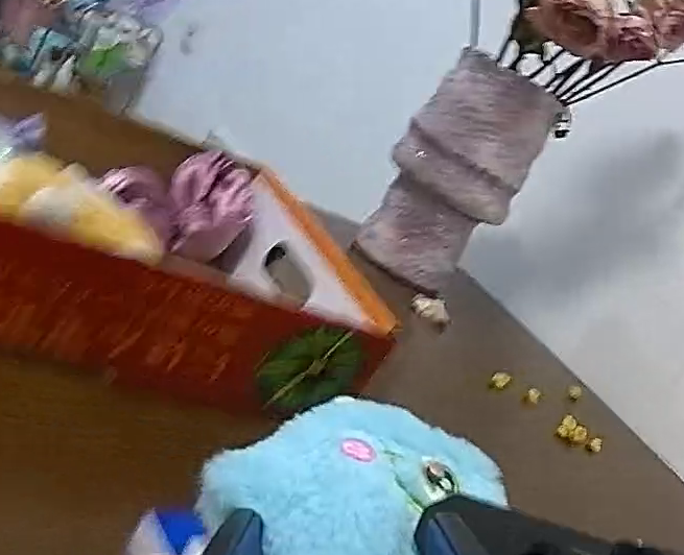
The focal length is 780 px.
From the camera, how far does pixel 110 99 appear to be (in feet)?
6.906

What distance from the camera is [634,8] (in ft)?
2.086

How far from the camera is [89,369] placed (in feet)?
1.093

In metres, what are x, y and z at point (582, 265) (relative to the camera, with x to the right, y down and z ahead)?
(0.279, -0.016, 0.880)

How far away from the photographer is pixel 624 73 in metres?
0.896

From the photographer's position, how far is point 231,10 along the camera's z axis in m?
1.808

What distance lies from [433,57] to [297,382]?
3.011 ft

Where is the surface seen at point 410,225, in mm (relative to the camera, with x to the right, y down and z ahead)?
(68, -51, 771)

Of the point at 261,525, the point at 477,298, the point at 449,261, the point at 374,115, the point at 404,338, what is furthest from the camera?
the point at 374,115

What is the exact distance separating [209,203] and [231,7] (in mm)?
1441

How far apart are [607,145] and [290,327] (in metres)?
0.654

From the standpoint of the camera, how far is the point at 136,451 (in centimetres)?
31.2

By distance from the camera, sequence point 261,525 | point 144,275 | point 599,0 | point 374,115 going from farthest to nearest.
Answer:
point 374,115 → point 599,0 → point 144,275 → point 261,525

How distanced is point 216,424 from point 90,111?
24.4 centimetres

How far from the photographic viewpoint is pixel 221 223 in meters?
0.509

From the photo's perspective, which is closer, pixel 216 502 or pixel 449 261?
pixel 216 502

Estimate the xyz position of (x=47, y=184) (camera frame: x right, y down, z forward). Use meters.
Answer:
(-0.130, -0.043, 0.327)

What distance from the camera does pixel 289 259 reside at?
501 millimetres

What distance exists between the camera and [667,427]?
748mm

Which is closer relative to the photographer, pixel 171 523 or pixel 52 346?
pixel 171 523

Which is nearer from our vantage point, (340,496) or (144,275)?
(340,496)

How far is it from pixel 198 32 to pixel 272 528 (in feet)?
6.306

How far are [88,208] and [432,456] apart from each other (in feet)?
0.738
